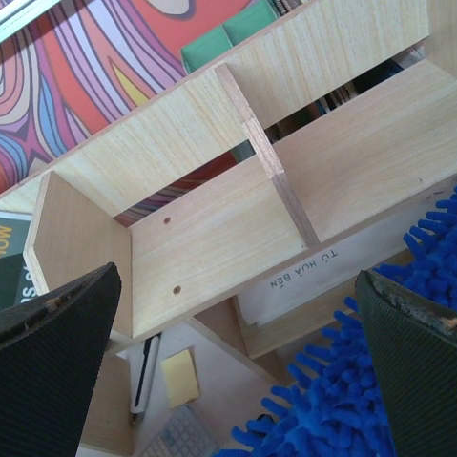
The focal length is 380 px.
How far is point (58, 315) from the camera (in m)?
0.100
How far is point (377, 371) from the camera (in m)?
0.127
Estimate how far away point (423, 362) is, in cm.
9.5
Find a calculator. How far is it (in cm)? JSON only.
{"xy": [183, 437], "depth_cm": 51.2}
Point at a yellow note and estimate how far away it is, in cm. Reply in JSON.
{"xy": [177, 368], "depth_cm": 59.0}
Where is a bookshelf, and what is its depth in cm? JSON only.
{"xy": [391, 147], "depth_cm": 33.3}
